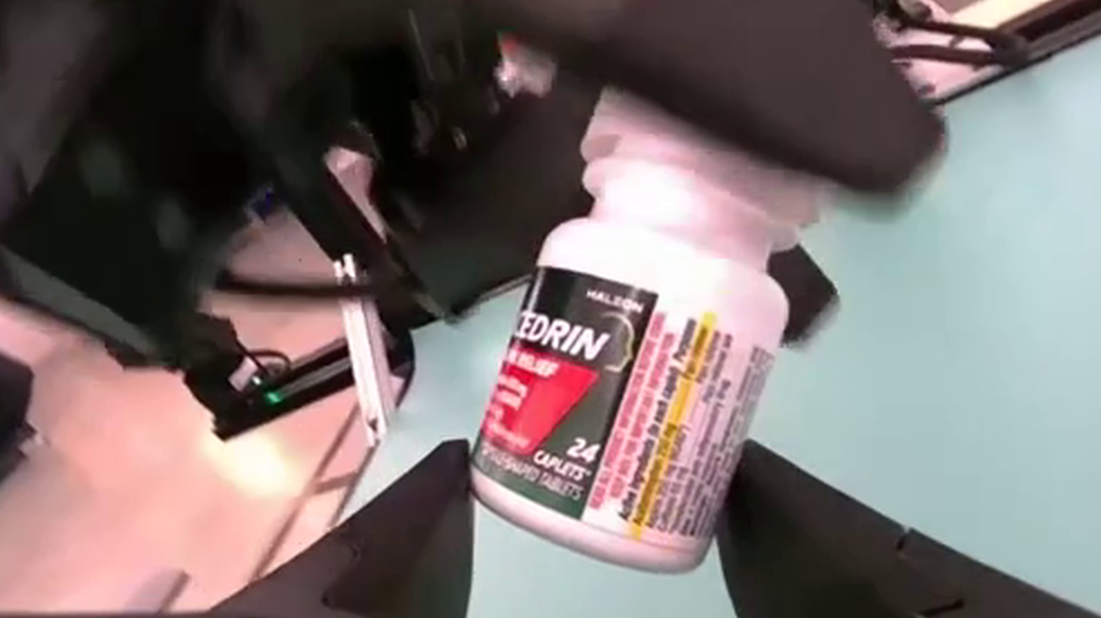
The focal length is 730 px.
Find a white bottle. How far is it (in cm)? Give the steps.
Position in the image: (642, 349)
Endpoints: (525, 297), (765, 381)
Size in pixels = √((765 − 525)² + (381 − 297)²) = 254 px
Physical size ≈ 3.3 cm
Depth = focal length × physical size ÷ size in pixels = 730 × 3.3 ÷ 254 = 9.5 cm
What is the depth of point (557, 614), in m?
0.30
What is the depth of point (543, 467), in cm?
8.9
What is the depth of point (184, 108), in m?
0.12
